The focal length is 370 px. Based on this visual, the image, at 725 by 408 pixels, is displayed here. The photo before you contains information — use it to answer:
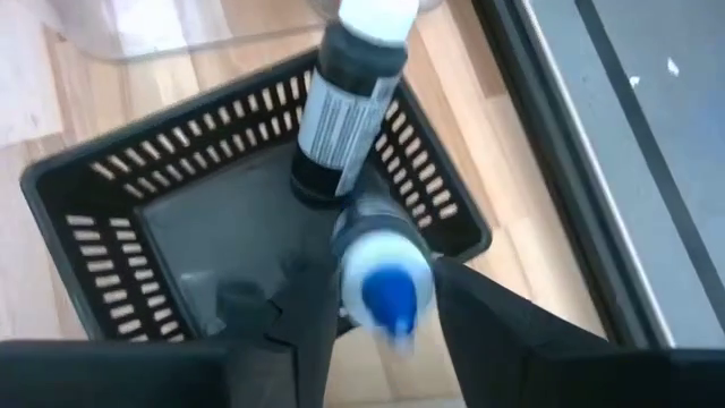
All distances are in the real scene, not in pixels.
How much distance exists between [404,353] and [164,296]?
0.410ft

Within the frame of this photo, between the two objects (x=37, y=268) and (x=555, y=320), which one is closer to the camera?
(x=555, y=320)

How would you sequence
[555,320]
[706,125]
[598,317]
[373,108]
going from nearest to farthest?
[555,320] < [373,108] < [598,317] < [706,125]

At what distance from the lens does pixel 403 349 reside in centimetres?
19.6

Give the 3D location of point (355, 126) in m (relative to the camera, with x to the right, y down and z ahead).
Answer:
(-0.002, -0.032, 0.149)

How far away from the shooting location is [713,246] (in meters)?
0.22

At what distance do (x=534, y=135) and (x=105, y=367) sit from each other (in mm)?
236

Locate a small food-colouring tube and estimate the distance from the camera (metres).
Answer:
(383, 278), 0.092 metres

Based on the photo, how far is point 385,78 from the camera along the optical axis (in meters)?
0.14

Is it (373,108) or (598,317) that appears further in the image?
(598,317)

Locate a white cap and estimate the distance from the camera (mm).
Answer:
[380, 18], 125 mm

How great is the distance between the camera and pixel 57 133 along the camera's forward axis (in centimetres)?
19.1

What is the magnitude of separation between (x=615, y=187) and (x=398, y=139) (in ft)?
0.45

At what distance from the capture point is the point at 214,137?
6.77 inches

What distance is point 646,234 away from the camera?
8.37 inches

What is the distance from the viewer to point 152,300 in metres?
0.17

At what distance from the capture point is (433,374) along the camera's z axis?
19.6 cm

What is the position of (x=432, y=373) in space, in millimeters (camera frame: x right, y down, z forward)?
(39, 90, 196)

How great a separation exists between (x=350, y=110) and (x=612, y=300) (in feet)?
0.60
